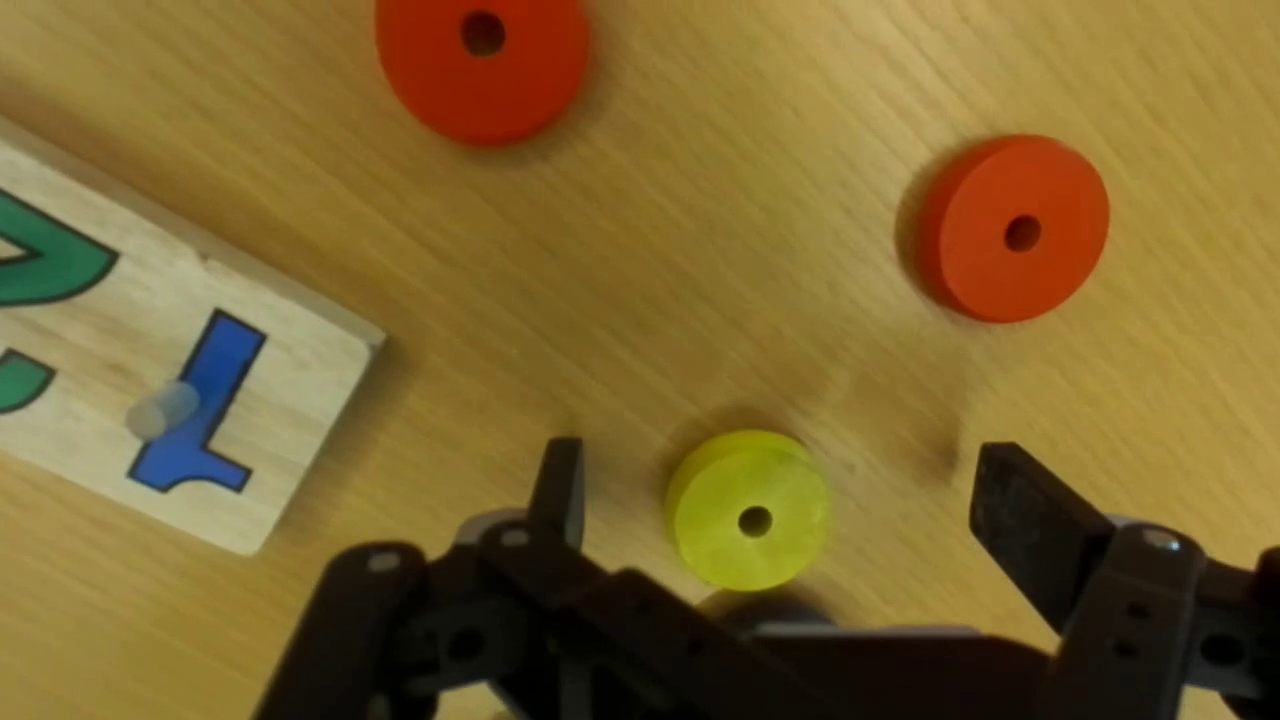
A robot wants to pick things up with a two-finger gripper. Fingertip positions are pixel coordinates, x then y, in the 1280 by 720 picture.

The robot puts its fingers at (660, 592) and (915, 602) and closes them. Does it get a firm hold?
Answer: No

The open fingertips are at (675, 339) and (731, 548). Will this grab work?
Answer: No

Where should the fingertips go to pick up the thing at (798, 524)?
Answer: [[627, 554], [864, 450]]

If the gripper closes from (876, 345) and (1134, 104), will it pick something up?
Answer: Yes

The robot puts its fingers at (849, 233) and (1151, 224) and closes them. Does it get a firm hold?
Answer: Yes

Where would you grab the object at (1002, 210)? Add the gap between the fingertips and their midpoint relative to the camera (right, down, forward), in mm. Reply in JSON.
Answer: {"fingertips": [[954, 365], [1055, 80]], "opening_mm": 60, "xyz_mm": [75, -28, 152]}

